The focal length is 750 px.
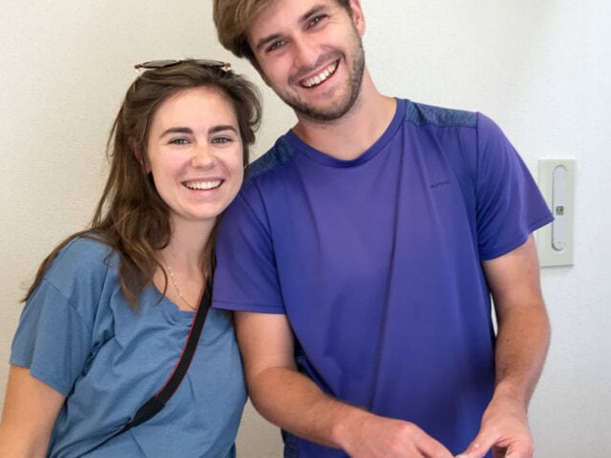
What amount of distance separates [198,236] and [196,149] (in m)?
0.18

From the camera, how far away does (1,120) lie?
1.75 m

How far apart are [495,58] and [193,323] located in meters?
1.31

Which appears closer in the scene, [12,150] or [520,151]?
[12,150]

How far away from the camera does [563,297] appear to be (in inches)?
90.4

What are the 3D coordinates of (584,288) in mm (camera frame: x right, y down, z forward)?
(871, 186, 2320)

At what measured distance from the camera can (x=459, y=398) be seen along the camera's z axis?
55.5 inches

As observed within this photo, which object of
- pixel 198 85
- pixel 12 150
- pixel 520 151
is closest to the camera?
pixel 198 85

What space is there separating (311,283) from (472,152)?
1.34ft

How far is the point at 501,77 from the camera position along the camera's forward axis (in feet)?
7.21

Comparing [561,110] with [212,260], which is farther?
[561,110]

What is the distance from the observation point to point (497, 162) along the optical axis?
1.48 meters

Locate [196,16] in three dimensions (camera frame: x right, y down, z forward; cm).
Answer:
(-27, -52, 189)

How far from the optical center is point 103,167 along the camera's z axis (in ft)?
6.04

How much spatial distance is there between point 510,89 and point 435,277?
101cm

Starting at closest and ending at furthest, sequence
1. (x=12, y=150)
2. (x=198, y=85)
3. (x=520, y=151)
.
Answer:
(x=198, y=85) → (x=12, y=150) → (x=520, y=151)

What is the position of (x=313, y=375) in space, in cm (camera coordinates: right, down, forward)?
(2, 29, 146)

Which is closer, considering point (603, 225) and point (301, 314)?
point (301, 314)

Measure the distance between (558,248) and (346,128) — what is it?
1.09m

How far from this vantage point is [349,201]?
1.45m

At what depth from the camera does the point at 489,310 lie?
58.1 inches

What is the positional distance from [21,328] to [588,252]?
174cm

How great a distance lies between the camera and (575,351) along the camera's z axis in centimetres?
232
